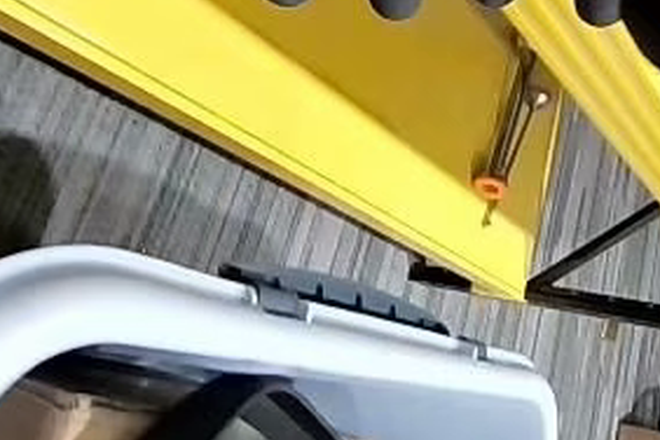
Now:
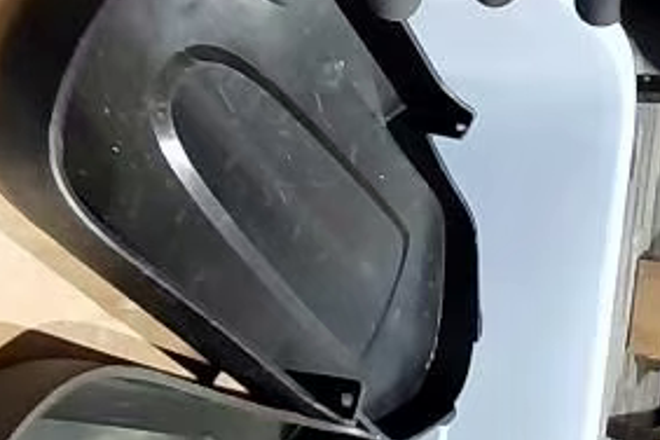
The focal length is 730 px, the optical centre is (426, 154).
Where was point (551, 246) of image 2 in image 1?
out of view
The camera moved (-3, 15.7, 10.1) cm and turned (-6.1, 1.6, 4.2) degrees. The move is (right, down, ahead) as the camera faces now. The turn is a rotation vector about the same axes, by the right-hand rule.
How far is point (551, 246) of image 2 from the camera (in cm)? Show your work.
In image 1: out of view, so can't triangulate
Estimated depth ≈ 40.5 cm
